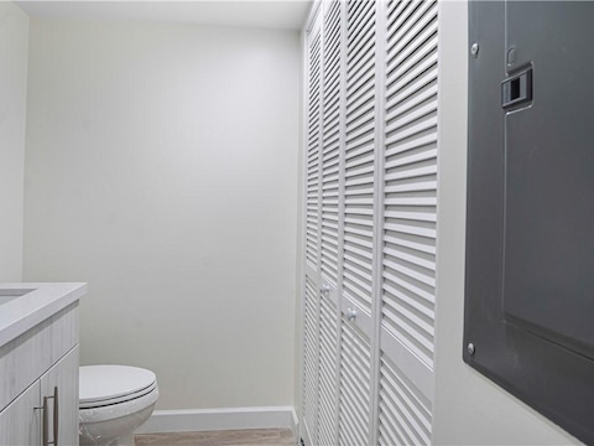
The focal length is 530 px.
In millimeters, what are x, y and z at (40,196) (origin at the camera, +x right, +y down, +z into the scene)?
(-1277, -132, 2654)

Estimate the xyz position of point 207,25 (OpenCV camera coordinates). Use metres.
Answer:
(-0.46, -1.01, 2.73)

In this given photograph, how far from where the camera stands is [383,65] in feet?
4.12

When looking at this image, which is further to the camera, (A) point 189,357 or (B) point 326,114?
(A) point 189,357

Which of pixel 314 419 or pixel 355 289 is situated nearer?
pixel 355 289

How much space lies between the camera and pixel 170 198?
274 cm

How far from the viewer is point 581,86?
0.46 metres

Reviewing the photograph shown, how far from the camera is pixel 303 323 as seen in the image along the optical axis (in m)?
2.52

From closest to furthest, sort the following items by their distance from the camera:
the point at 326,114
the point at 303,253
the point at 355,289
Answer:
the point at 355,289 → the point at 326,114 → the point at 303,253

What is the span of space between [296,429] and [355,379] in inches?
51.9

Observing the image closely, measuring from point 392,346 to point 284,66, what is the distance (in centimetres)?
199

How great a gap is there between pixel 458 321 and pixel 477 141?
26 centimetres

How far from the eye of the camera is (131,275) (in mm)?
2728

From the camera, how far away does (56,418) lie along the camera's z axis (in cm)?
148

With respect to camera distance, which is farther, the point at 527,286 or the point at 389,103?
the point at 389,103

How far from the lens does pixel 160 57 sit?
2.72 metres

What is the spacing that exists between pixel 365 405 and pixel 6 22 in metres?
2.25

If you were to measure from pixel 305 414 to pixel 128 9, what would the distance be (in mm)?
2061

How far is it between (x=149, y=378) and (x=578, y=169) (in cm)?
210

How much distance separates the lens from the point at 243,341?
282 cm

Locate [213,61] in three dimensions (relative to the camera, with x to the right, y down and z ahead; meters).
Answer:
(-0.43, -0.83, 2.75)

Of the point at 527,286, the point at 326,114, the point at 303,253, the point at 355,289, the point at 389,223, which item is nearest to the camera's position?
the point at 527,286

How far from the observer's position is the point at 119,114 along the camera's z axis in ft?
8.84
